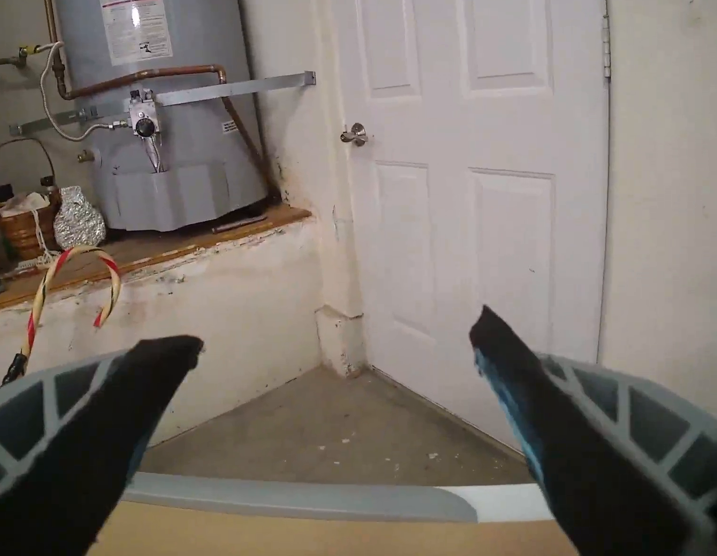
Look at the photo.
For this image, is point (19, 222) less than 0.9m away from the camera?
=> No
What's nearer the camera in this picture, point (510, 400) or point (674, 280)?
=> Point (510, 400)
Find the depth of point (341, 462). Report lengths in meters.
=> 1.361m
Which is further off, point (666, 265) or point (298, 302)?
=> Point (298, 302)
